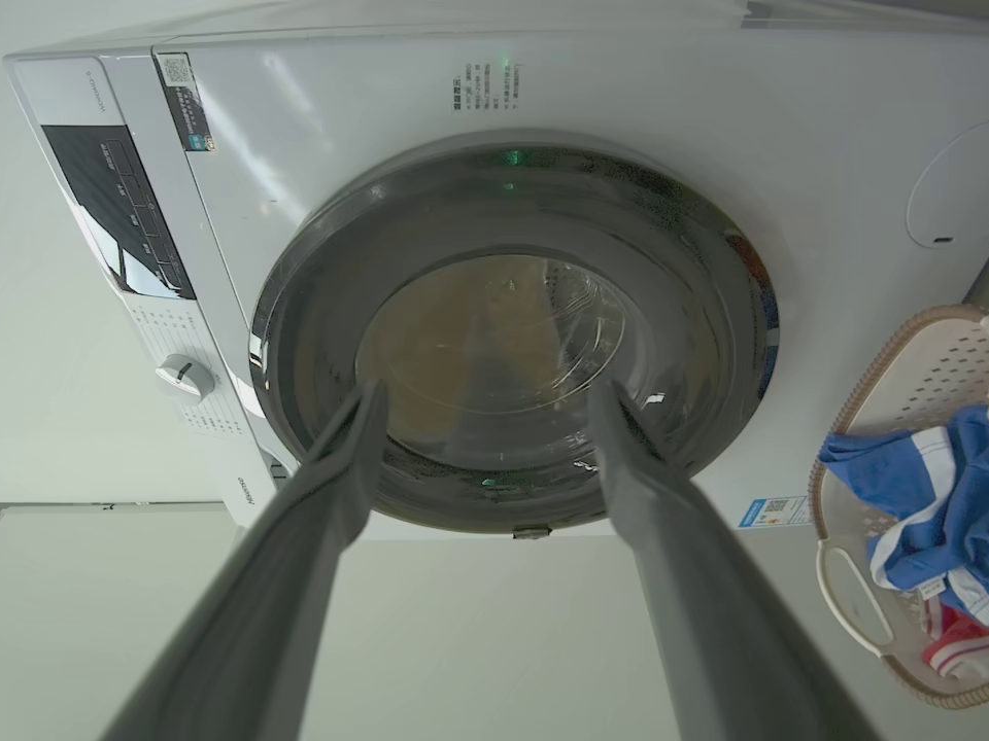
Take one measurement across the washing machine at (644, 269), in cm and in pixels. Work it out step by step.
Actual size ≈ 82.3 cm
Edges: (100, 269), (980, 269)
Size in the image = 980 - 100 = 880 px
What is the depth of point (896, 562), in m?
0.451
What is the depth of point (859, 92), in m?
0.363
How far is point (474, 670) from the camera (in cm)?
116.3
